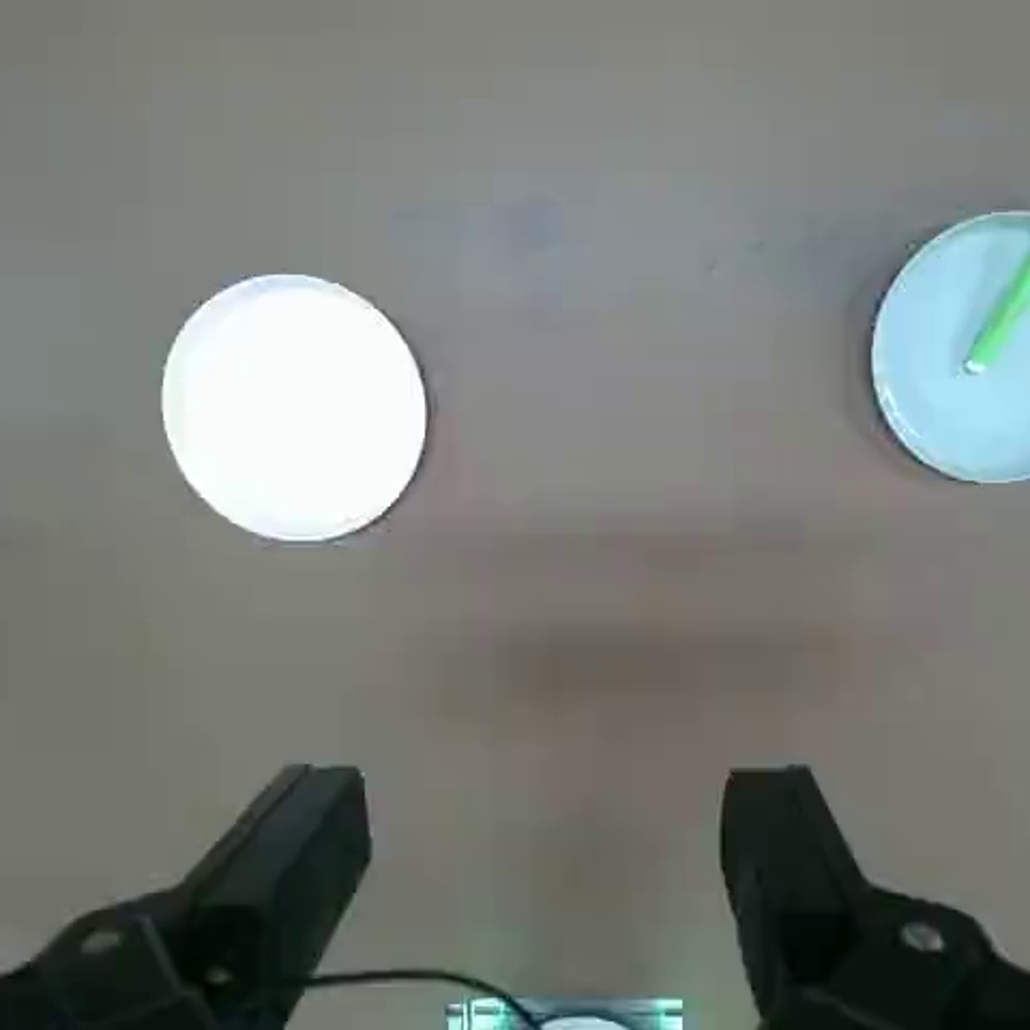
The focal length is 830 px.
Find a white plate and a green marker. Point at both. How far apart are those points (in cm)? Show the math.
White plate: at (299, 406), depth ≈ 58.5 cm
Green marker: at (1026, 282), depth ≈ 56.4 cm
Offset in the image plane ≈ 51.1 cm
Depth offset = 58.5 − 56.4 = 2.1 cm
Straight-line distance = √(offset in the image plane² + depth offset²) = √(51.1² + 2.1²) = 51.1 cm
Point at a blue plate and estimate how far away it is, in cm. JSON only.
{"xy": [1005, 410], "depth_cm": 59.0}
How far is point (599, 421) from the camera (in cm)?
59.5
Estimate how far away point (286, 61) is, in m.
0.551
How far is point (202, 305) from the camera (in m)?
0.580
